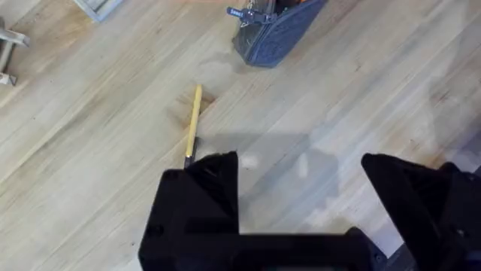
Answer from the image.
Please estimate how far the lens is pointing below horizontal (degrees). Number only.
86
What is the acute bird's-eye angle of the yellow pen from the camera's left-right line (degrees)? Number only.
82
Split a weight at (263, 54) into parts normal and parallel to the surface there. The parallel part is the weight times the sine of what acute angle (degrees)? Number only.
71
